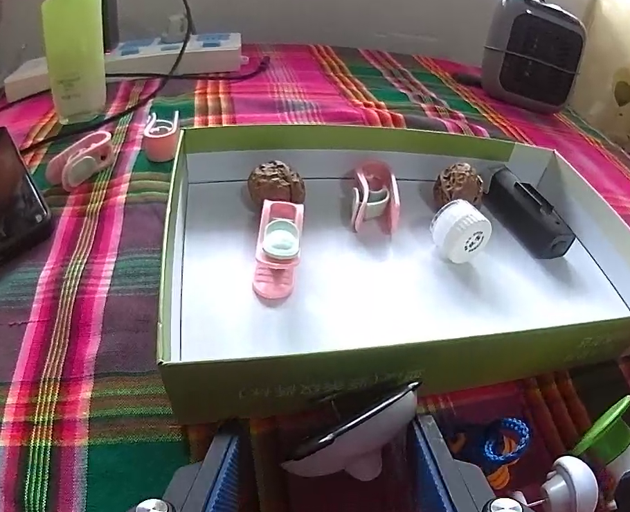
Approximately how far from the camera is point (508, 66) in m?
0.404

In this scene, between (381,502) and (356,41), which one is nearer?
(381,502)

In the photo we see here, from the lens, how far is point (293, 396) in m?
0.127

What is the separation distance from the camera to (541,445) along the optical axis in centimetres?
13.5

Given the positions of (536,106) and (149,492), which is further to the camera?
(536,106)

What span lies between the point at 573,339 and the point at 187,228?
0.179 metres

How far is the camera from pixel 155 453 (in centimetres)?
12.1

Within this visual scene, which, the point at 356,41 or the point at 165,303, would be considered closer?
the point at 165,303

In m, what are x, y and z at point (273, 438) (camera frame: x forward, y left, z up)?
(0.130, 0.014, -0.059)

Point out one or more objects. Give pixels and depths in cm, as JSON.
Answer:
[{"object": "white-and-black oval gadget", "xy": [350, 437], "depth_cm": 10.4}]

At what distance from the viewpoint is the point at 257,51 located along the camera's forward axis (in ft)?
1.500

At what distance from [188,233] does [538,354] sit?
0.163 m

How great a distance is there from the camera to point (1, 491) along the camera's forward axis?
100mm

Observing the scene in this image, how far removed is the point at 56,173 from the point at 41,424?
0.519 feet

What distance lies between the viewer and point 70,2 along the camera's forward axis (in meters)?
0.236

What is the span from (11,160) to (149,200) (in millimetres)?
118

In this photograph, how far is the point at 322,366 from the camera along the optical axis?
0.387ft

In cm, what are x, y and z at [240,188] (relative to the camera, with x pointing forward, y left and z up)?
(23.0, 4.1, 3.8)
